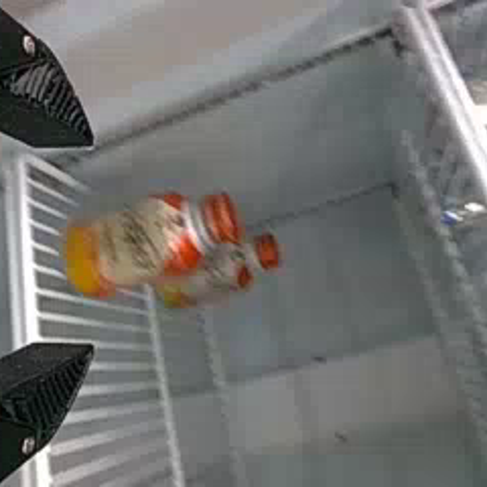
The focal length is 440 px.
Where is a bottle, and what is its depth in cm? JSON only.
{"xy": [143, 244], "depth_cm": 30.6}
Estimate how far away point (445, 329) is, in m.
0.494
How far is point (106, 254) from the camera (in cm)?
31.4
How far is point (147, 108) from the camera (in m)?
0.321
